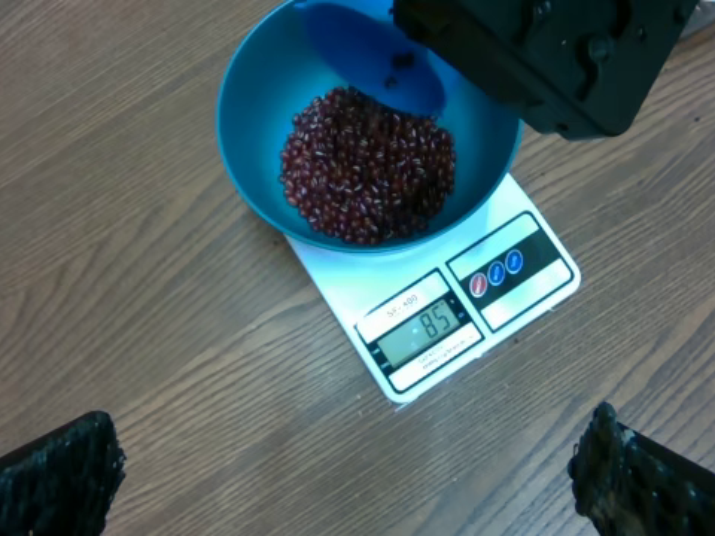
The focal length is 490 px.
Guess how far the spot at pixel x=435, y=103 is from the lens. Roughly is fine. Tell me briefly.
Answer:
13 inches from the camera.
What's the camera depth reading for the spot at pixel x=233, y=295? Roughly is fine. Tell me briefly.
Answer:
14 inches.
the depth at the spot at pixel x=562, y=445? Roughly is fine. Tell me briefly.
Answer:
Depth: 12 inches.
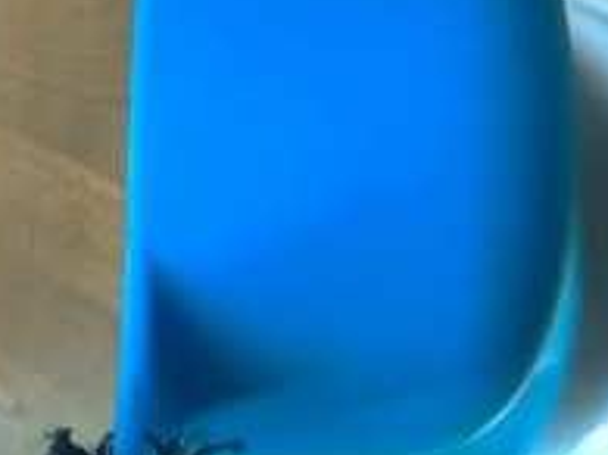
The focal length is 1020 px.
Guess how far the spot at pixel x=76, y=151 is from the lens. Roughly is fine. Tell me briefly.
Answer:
23 inches from the camera.
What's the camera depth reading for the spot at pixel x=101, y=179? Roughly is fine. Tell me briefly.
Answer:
22 inches.
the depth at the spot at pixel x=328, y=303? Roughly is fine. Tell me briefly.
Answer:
Depth: 4 inches.
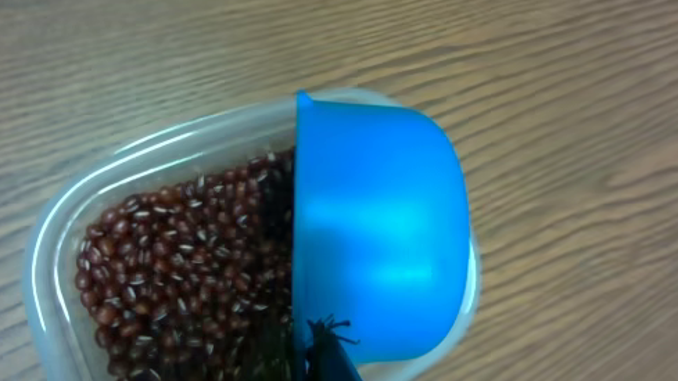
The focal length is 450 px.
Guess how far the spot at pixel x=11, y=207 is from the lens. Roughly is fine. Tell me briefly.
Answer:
8 inches from the camera.
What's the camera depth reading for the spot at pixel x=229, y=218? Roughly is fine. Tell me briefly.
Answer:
7 inches.
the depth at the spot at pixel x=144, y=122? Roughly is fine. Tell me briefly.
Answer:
Depth: 9 inches.
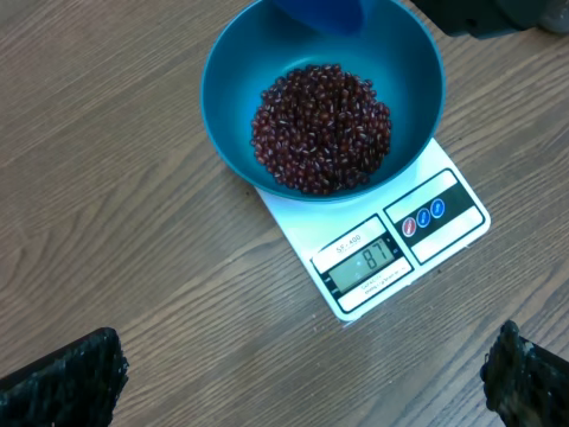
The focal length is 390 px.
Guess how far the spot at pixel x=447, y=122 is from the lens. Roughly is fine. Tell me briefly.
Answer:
14 inches from the camera.
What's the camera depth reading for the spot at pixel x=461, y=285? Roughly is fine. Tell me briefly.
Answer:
12 inches.
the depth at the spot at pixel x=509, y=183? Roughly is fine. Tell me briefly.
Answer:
Depth: 13 inches.
